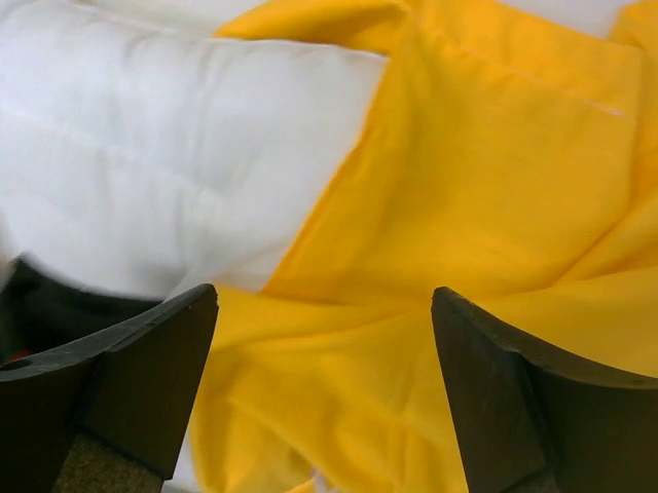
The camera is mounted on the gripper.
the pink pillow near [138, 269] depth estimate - Not in this picture
the pillow near [154, 134] depth value - 30.2 cm
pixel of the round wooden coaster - Not in frame
